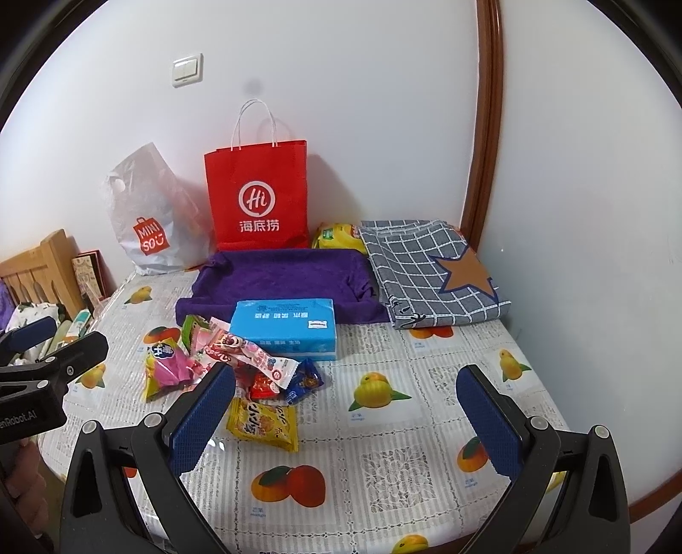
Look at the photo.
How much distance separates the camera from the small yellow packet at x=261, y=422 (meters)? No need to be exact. 0.24
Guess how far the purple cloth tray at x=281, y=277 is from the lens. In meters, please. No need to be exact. 0.55
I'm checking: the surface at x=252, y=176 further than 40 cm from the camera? Yes.
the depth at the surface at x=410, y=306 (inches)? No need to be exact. 17
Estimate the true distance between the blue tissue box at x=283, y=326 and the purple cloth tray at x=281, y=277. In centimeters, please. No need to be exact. 22
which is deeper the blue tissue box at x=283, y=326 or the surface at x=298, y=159 surface at x=298, y=159
